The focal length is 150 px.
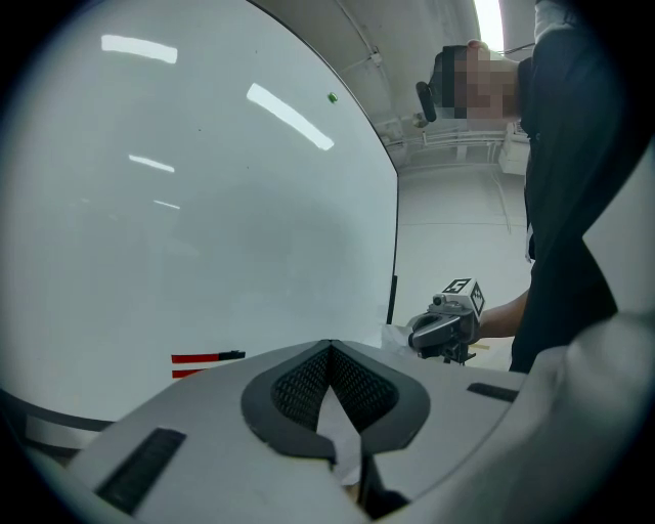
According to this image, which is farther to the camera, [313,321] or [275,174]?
[313,321]

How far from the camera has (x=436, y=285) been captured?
5.467 feet

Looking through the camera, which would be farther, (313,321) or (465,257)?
(465,257)

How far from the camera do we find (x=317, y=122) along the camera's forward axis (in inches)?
10.32

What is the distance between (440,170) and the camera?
5.901 ft

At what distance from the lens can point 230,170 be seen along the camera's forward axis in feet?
0.532

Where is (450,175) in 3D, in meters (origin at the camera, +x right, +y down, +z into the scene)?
(1.765, -1.256, 1.713)

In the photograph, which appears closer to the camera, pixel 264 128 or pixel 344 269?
pixel 264 128

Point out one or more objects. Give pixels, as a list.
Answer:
- sheet (347, 443)

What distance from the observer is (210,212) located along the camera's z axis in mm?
152

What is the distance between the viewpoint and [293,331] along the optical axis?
260mm

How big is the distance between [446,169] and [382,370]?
2.797 m

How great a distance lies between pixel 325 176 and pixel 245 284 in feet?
0.842

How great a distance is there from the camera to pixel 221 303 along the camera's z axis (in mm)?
168

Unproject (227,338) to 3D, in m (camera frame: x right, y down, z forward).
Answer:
(-0.134, 0.101, 0.173)

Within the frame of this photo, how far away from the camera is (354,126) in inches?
14.68

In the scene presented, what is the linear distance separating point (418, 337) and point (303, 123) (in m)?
0.424

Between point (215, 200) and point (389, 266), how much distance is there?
1.998 ft
